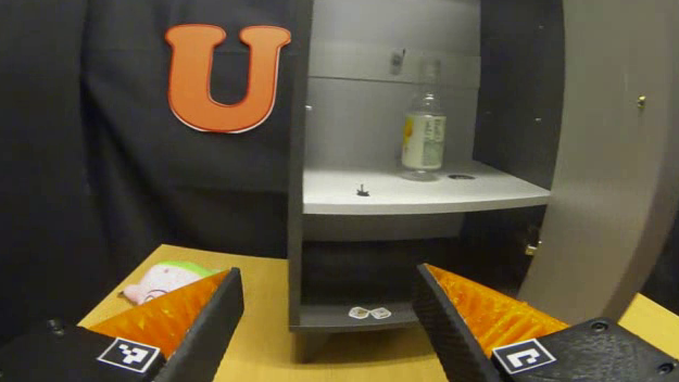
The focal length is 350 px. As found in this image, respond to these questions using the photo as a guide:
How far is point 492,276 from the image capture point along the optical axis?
1.699 feet

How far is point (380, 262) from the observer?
58.1 cm

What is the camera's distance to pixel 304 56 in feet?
0.993

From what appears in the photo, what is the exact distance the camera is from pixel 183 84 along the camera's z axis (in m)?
0.695

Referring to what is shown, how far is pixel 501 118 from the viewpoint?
0.545m

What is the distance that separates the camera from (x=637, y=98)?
0.245m

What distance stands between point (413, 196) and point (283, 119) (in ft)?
1.422

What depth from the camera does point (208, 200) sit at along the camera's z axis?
2.579ft

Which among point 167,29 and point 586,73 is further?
point 167,29

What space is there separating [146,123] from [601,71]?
87.1cm

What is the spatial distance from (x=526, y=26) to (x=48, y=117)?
967 millimetres

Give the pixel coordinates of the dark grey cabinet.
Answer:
(316, 87)

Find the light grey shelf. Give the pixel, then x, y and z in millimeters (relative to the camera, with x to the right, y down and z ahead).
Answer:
(397,191), at (70, 2, 424)

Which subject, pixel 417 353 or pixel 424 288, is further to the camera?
pixel 417 353

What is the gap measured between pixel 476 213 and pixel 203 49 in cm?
69.7

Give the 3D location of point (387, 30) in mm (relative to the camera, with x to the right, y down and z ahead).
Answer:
(89, -326, 563)

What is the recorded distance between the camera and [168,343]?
0.305 feet

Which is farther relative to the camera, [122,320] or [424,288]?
[424,288]

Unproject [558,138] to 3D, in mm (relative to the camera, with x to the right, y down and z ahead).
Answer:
(292, -65, 391)

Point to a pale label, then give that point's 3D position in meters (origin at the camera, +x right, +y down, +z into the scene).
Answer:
(424, 130), at (0.119, -0.093, 0.467)
